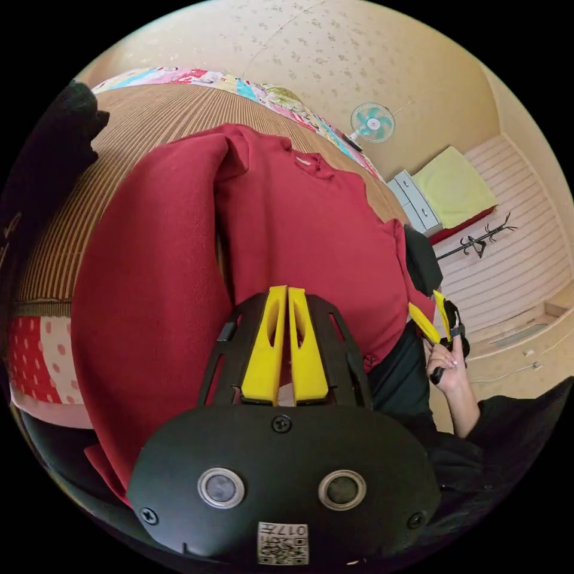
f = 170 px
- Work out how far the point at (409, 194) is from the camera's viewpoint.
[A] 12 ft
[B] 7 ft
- B
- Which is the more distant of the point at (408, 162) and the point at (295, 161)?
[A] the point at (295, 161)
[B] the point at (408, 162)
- B
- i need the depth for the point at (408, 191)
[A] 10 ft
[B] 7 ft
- B
